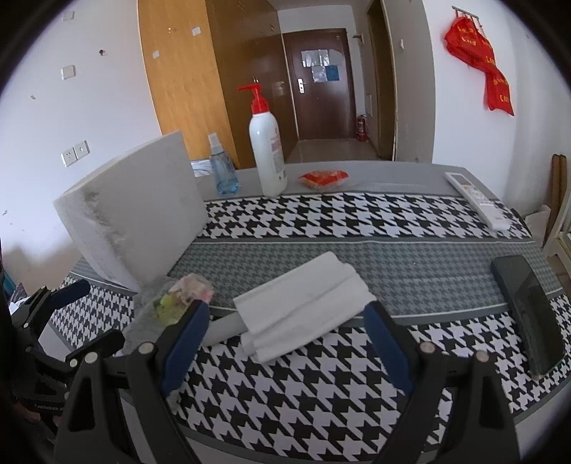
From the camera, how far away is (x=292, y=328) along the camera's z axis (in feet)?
0.56

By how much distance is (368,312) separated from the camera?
0.10 metres

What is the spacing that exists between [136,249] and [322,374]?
0.754 ft

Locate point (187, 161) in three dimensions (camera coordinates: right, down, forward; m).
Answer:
(-0.143, -0.118, 0.280)

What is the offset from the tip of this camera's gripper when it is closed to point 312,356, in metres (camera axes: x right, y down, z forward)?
(0.020, 0.056, 0.031)

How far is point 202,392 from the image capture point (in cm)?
14.2

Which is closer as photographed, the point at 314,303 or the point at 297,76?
the point at 314,303

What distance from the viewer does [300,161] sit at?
2.66 m

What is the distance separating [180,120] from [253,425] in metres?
1.68

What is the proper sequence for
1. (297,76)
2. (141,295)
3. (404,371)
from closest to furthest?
(404,371), (141,295), (297,76)

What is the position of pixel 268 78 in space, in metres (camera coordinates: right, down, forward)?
(-0.191, -1.819, 1.918)

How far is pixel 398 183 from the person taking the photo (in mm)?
360

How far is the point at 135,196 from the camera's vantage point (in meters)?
0.20

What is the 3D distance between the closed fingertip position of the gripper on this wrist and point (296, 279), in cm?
8.2

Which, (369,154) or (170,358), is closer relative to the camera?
(170,358)

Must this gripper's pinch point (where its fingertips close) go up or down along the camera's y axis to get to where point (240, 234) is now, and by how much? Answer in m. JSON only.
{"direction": "up", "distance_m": 0.048}

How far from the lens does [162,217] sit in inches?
9.69

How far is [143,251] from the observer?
21.9 centimetres

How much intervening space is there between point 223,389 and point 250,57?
219.4 centimetres

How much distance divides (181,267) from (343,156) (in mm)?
2824

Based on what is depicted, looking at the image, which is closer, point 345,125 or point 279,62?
point 279,62

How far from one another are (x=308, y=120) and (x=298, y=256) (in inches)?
146.33

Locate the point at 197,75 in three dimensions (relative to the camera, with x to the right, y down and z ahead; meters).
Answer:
(-0.571, -1.086, 1.018)

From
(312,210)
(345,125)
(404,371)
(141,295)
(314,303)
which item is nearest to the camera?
(404,371)

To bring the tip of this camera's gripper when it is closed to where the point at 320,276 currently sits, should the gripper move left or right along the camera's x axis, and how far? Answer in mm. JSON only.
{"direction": "right", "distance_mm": 32}

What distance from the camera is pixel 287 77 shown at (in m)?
2.75

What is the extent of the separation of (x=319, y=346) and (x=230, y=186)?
0.35 metres
